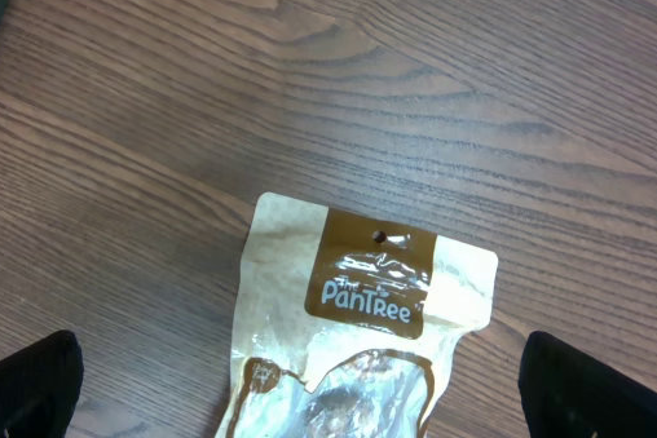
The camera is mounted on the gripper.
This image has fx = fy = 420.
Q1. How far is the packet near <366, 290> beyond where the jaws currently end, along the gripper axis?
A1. 13.1 centimeters

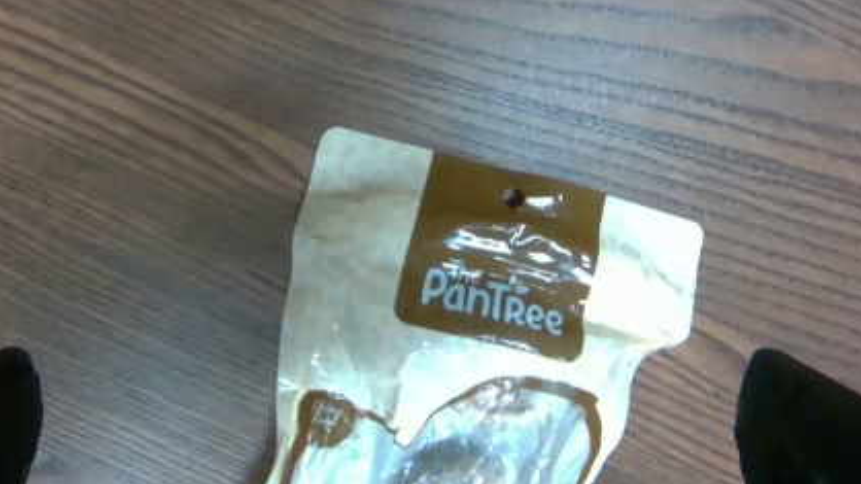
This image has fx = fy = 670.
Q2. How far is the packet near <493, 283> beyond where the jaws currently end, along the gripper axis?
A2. 13.0 centimeters

